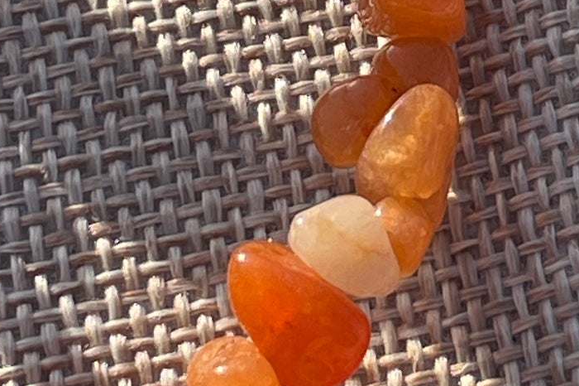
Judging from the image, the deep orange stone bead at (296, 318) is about 1.2 cm long.
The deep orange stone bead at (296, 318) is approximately 0.7 cm in width.
